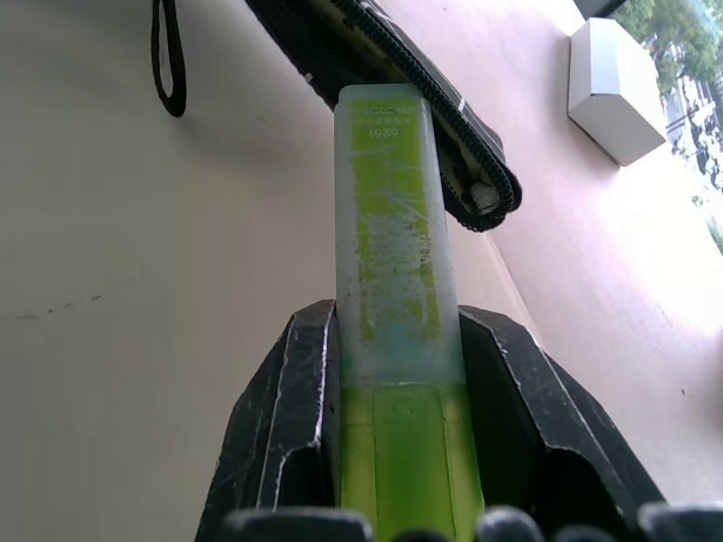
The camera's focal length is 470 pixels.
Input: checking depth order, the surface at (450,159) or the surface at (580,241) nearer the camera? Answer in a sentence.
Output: The closer one is the surface at (450,159).
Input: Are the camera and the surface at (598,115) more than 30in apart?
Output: No.
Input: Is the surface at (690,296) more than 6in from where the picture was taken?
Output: Yes.
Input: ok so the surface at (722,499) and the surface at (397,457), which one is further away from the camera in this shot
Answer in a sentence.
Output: The surface at (722,499) is the farther one.
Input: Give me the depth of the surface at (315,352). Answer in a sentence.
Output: The depth is 2.9in.
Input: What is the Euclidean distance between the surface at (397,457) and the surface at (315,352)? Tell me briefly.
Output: roughly 0.9in
